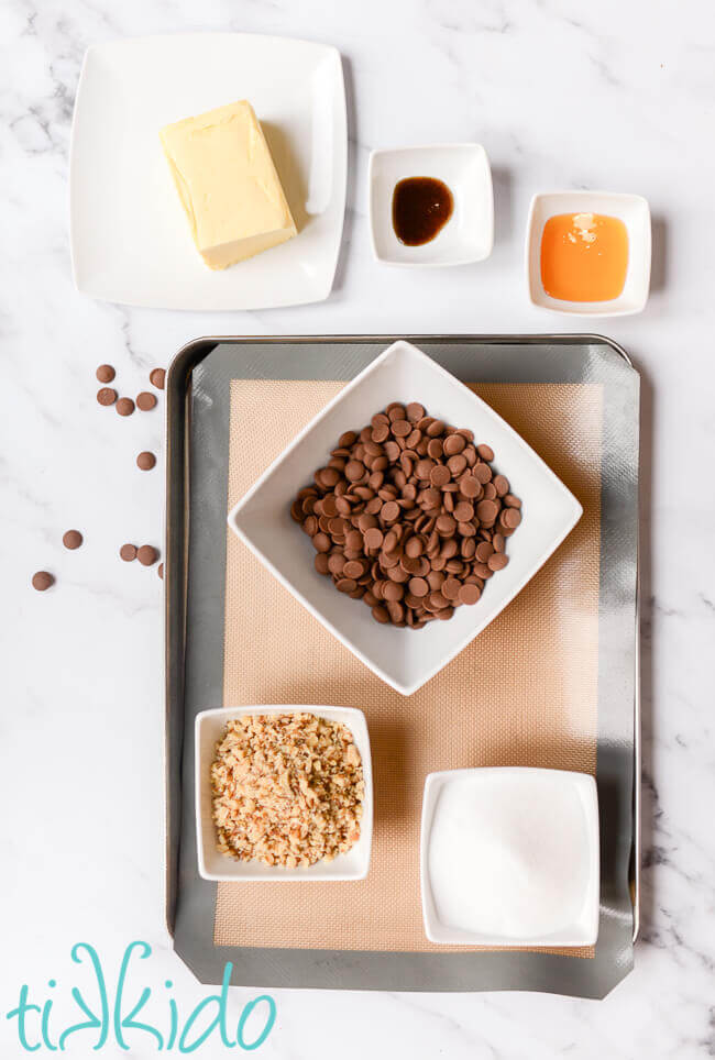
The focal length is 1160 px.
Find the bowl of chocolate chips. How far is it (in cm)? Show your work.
Pixel: (407, 515)
Endpoints: (338, 637), (473, 393)
Apparent size = √((473 − 338)² + (637 − 393)²) = 279 px
Real size ≈ 17.5 cm
Distance = focal length × real size ÷ apparent size = 1160 × 17.5 ÷ 279 = 72.8 cm
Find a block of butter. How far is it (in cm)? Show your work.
Pixel: (228, 184)
Endpoints: (204, 116), (250, 256)
Apparent size = √((250 − 204)² + (256 − 116)²) = 147 px
Real size ≈ 9.7 cm
Distance = focal length × real size ÷ apparent size = 1160 × 9.7 ÷ 147 = 76.5 cm
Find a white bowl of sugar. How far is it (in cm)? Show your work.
Pixel: (510, 857)
Endpoints: (429, 775), (594, 942)
Apparent size = √((594 − 429)² + (942 − 775)²) = 235 px
Real size ≈ 14.6 cm
Distance = focal length × real size ÷ apparent size = 1160 × 14.6 ÷ 235 = 72.1 cm
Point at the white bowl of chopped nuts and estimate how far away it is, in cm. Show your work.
Pixel: (283, 793)
Endpoints: (197, 747), (371, 841)
Apparent size = √((371 − 197)² + (841 − 747)²) = 198 px
Real size ≈ 12.5 cm
Distance = focal length × real size ÷ apparent size = 1160 × 12.5 ÷ 198 = 73.2 cm
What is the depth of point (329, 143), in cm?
78.7
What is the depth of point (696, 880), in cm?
78.1
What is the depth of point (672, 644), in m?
0.783
